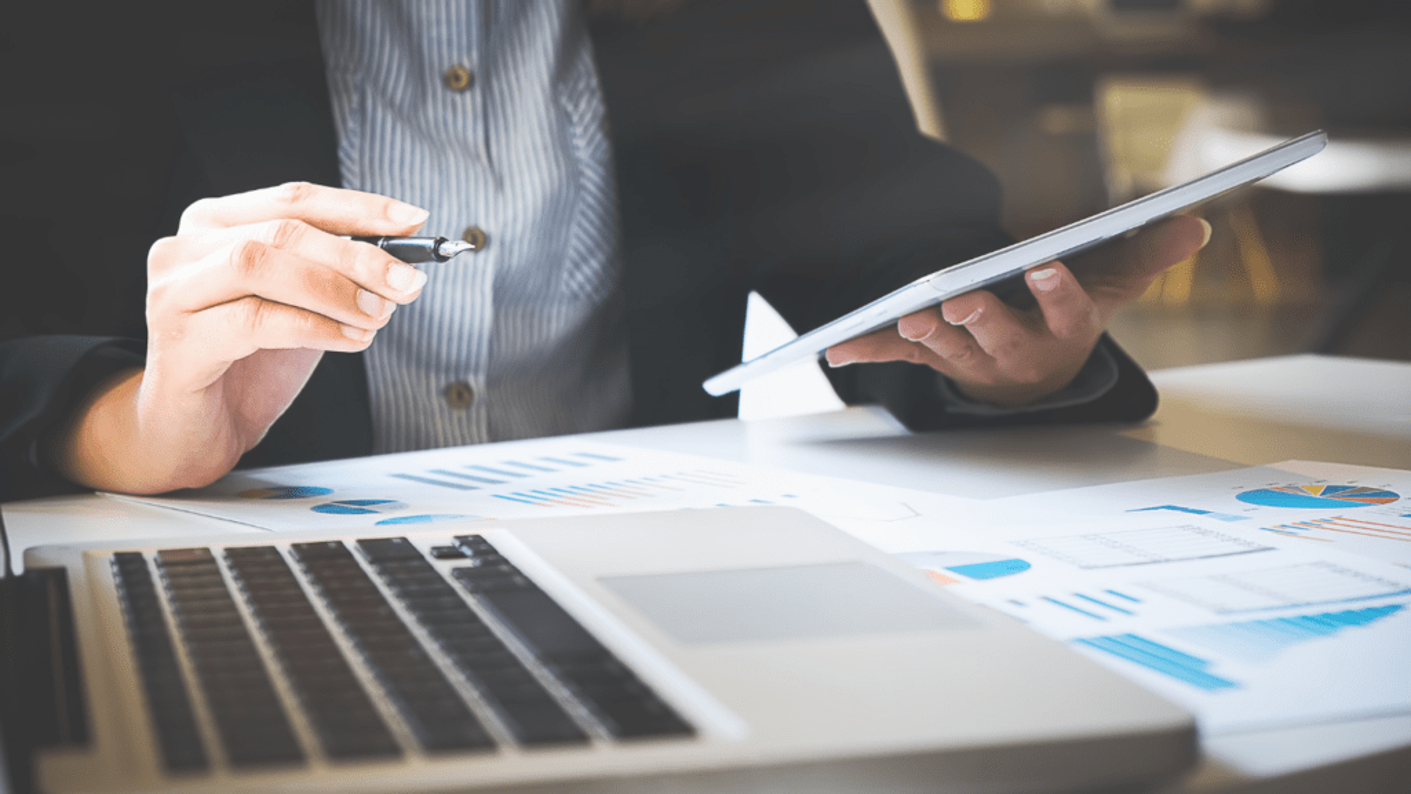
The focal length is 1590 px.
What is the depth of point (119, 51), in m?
0.758
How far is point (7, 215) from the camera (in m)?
0.734
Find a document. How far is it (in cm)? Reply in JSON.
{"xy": [550, 494], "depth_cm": 57.5}
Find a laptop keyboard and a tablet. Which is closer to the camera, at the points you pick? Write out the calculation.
Laptop keyboard: at (387, 649), depth ≈ 35.7 cm
Tablet: at (1021, 259), depth ≈ 53.1 cm
Compare the depths: 35.7 < 53.1
Closer to the camera: laptop keyboard
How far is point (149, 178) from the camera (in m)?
0.760
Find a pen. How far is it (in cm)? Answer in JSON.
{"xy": [419, 247], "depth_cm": 54.4}
